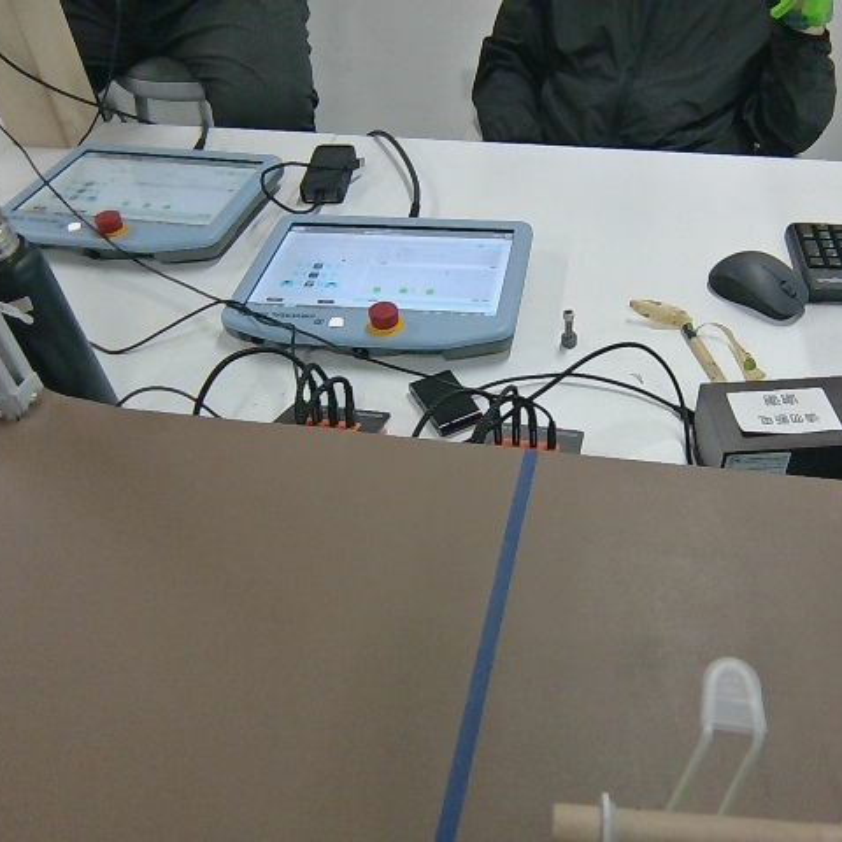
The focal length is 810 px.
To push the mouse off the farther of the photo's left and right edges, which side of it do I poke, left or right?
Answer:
Right.
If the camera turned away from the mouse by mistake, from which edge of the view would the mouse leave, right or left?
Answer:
Right.
